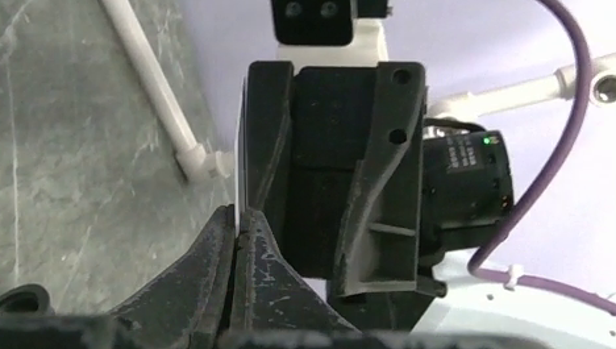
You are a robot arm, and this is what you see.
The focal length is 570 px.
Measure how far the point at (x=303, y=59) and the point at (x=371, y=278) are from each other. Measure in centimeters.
The direct distance between the point at (x=303, y=59) and the point at (x=371, y=278) works out to 11.9 centimetres.
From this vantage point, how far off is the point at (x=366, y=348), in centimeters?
From the lens, the point at (x=366, y=348) is about 3.4 centimetres away.
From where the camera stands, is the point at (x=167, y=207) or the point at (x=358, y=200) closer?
Comparing how far the point at (x=167, y=207) and the point at (x=358, y=200) are from the camera, the nearer is the point at (x=358, y=200).
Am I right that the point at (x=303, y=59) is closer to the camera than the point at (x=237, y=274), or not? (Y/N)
N
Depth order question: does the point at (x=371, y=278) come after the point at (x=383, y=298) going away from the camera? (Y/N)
N
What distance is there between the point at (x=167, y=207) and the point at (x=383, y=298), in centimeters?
Measured in 3D, the distance from the point at (x=167, y=207) to the point at (x=383, y=298) is 32.3 centimetres.
